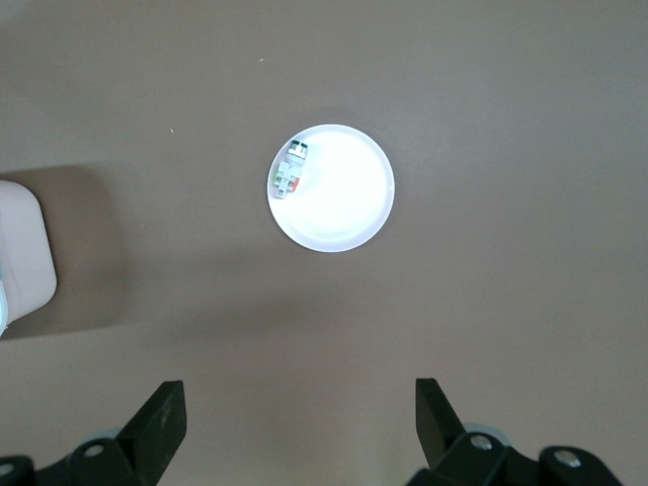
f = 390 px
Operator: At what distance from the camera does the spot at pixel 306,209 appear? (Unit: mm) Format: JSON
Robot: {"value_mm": 588}
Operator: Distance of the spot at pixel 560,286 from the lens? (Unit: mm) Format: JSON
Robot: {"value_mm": 600}
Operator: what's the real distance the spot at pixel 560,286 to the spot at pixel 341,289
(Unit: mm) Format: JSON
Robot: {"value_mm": 337}
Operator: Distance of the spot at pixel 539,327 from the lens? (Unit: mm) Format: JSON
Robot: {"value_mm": 609}
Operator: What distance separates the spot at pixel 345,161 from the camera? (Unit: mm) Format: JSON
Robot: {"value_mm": 577}
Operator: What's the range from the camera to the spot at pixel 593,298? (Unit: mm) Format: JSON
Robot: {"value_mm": 601}
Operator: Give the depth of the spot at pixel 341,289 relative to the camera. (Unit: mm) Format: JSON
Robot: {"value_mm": 606}
